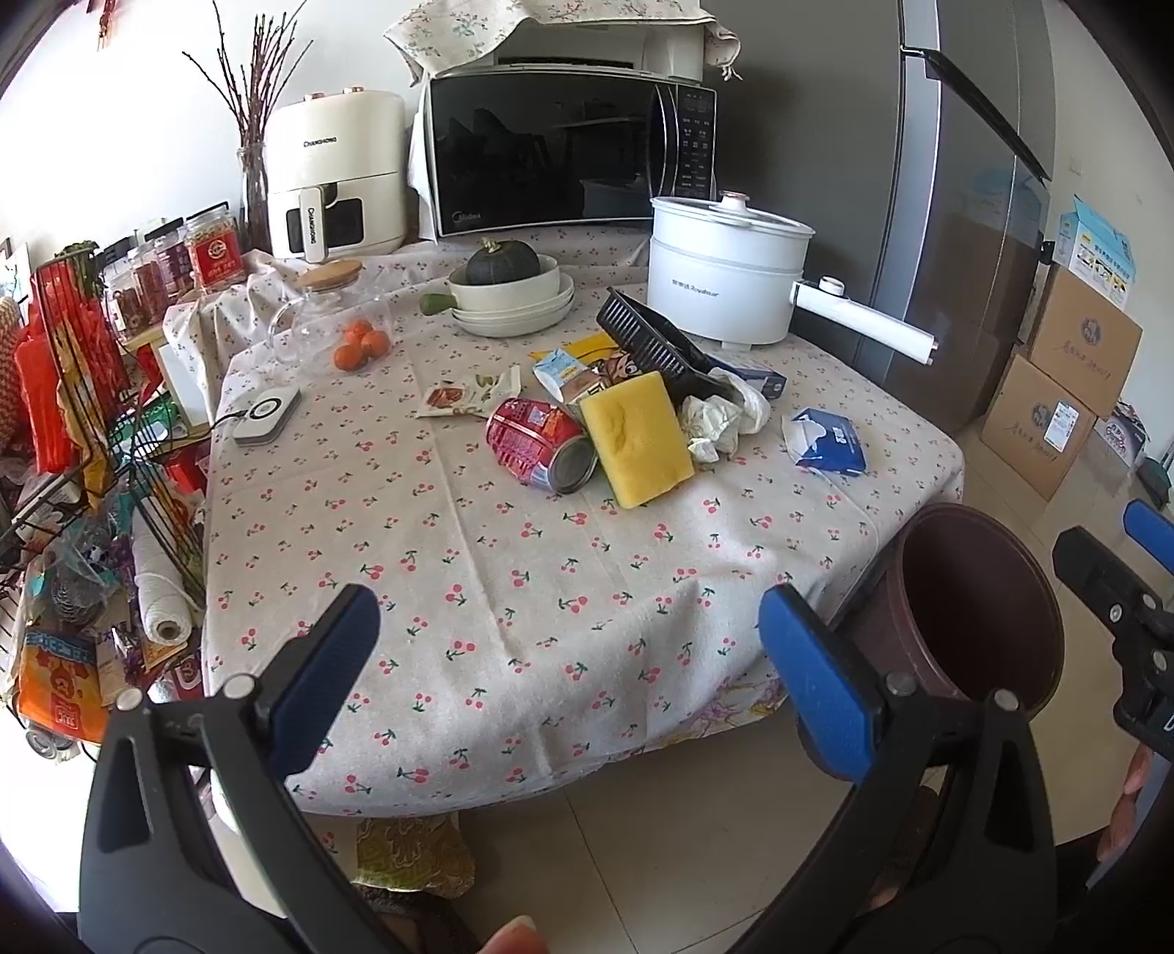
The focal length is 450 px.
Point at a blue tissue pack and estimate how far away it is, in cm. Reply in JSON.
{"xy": [821, 439], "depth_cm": 36.3}
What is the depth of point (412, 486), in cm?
36.2
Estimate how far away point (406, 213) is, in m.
0.64
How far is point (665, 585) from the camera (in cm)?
29.0
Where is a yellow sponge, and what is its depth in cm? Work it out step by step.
Location: (642, 448)
Edge pixels: (617, 384), (660, 494)
Span in the image = √((660 - 617)² + (494 - 384)²) = 118 px
Physical span ≈ 8.7 cm
Distance = focal length × physical span / span in the image = 450 × 8.7 / 118 = 33.2 cm
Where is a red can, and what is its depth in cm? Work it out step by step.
Location: (536, 439)
Edge pixels: (498, 407), (584, 483)
Span in the image = √((584 - 498)² + (483 - 407)²) = 115 px
Physical span ≈ 9.4 cm
Distance = focal length × physical span / span in the image = 450 × 9.4 / 115 = 36.8 cm
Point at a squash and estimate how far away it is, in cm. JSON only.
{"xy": [499, 263], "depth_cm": 54.2}
